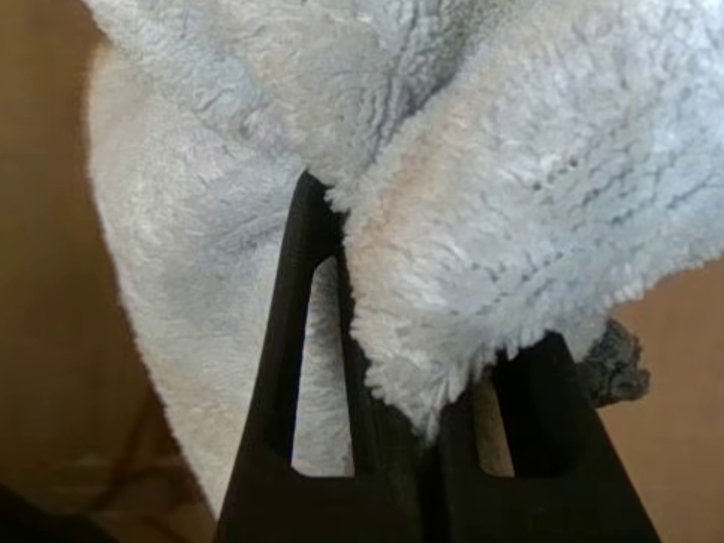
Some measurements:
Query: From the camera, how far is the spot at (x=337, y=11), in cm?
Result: 10.9 cm
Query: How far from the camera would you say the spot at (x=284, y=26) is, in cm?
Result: 11.1 cm
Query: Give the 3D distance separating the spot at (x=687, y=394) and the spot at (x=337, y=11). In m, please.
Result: 0.485 m
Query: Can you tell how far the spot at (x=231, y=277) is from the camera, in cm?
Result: 14.5 cm
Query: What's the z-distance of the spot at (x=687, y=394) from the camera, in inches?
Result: 21.5 in
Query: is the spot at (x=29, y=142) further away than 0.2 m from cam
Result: yes
